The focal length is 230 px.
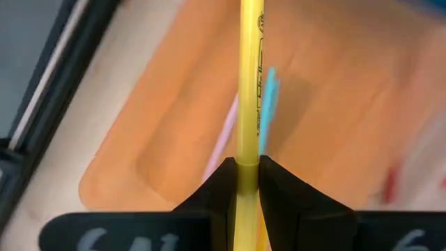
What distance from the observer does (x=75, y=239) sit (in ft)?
0.12

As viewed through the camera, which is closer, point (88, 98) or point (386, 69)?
point (386, 69)

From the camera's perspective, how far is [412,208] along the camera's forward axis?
206 mm

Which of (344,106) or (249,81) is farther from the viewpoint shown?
(344,106)

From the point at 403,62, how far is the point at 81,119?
32.1 centimetres

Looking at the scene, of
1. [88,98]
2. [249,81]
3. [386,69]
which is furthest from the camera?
[88,98]

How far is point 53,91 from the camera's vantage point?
0.769ft

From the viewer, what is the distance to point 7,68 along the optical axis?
0.816ft

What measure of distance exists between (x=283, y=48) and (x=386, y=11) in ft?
0.31

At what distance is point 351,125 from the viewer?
0.683 ft

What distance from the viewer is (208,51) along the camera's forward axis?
8.64 inches

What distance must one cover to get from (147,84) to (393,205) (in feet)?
0.87

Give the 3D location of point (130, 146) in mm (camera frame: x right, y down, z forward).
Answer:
(-99, 19, 235)

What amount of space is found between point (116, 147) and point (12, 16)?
0.18m

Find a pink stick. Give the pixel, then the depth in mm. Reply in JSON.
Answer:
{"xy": [223, 139], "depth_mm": 222}

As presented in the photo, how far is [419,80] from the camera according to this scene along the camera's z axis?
0.651 ft

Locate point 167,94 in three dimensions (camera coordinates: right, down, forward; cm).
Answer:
(-5.9, -3.3, 22.8)

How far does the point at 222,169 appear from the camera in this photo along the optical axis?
0.09 m

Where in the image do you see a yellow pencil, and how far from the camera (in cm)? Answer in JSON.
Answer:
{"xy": [249, 83], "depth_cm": 8.9}
